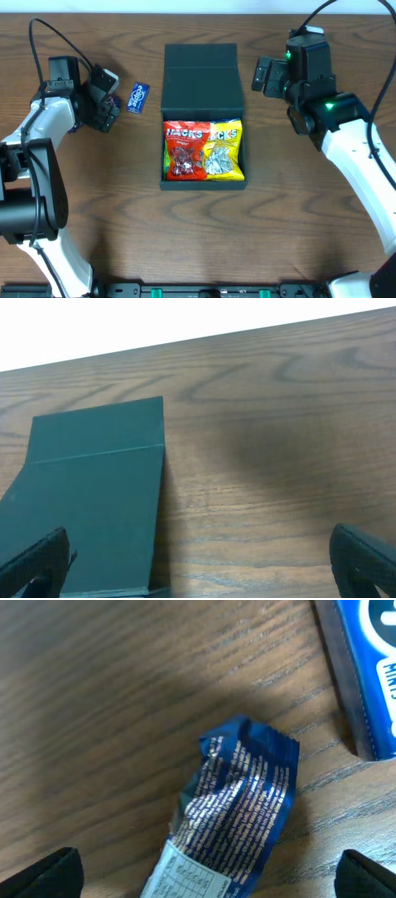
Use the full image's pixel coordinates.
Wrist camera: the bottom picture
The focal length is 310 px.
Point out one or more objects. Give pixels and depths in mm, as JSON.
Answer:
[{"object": "blue wrapper", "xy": [232, 800], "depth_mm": 91}]

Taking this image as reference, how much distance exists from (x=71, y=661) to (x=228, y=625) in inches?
2.61

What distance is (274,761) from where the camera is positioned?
0.10 meters

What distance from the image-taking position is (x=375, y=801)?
0.11 m

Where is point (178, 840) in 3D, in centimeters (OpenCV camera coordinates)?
(-0.6, 2.9, 9.6)

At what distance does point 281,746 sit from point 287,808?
0.02m

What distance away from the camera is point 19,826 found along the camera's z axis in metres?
0.13

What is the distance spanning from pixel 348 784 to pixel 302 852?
0.03 metres

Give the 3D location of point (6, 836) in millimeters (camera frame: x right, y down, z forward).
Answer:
(-82, 37, 131)

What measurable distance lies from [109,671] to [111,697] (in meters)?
0.01

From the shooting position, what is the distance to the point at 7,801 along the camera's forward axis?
13.2 cm

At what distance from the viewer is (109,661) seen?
0.412 feet

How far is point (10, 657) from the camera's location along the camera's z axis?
5.26 inches

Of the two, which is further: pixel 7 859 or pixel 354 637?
pixel 7 859

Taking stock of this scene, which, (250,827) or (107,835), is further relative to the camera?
(107,835)

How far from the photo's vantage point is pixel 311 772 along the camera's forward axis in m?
0.11

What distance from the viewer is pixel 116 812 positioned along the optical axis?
123mm
